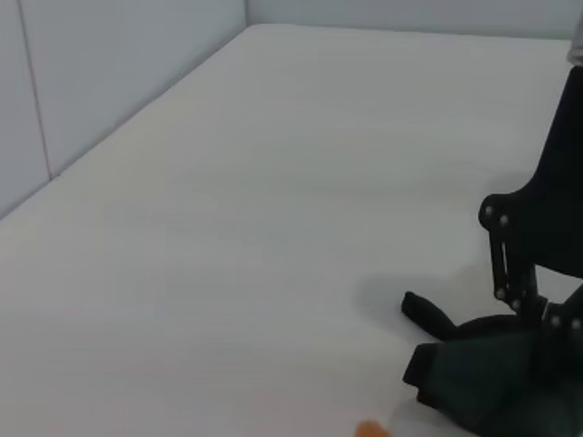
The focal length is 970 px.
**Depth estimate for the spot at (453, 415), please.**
45 cm.

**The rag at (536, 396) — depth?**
45 cm.

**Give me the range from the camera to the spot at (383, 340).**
53 cm.

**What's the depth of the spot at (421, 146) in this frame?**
75 cm.

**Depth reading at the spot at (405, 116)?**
80 cm.

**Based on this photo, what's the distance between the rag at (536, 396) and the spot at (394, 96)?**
43 cm.

